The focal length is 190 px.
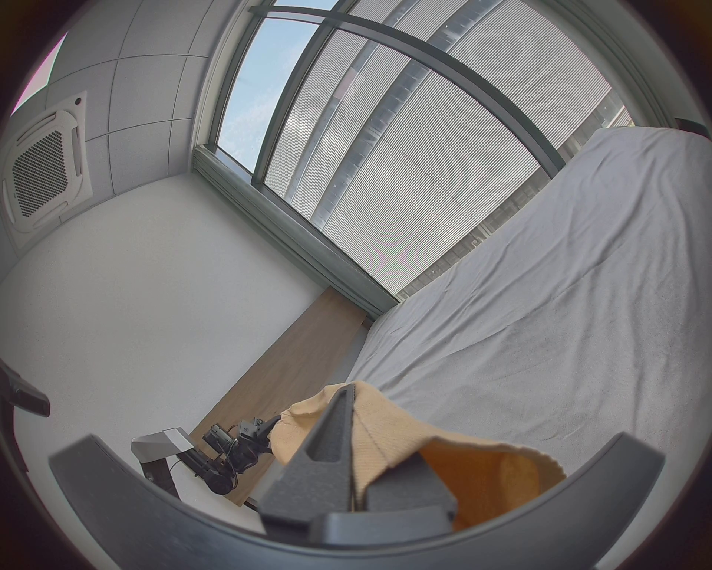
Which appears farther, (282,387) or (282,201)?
(282,201)

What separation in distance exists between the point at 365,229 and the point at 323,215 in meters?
0.367

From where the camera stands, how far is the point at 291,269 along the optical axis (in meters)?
1.575

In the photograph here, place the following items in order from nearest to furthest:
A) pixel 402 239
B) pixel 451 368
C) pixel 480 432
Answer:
pixel 480 432 < pixel 451 368 < pixel 402 239

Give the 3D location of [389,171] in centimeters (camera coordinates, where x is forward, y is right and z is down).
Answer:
(109.6, 21.4, -71.8)

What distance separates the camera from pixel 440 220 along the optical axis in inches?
43.91

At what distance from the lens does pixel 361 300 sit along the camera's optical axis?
1.512m

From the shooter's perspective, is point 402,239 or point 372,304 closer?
point 402,239

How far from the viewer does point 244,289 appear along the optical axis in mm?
1236

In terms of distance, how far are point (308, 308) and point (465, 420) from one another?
1188 millimetres

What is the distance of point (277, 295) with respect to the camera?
1353mm

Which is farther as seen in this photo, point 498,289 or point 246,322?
point 246,322

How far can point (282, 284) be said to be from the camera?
4.691 ft

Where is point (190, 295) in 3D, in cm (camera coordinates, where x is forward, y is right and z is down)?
(99.0, -105.9, 6.7)

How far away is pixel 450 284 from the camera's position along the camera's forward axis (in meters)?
0.917

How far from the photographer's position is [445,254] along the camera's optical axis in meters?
1.202

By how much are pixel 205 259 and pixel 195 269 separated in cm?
11.7

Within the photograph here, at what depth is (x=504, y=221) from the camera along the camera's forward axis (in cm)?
93.3

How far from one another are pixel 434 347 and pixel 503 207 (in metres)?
0.931

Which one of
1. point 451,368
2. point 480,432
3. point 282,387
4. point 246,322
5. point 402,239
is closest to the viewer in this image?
point 480,432

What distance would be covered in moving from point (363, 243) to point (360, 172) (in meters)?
0.509

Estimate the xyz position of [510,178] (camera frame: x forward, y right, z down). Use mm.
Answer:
(814, 882, -608)

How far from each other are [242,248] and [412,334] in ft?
4.650
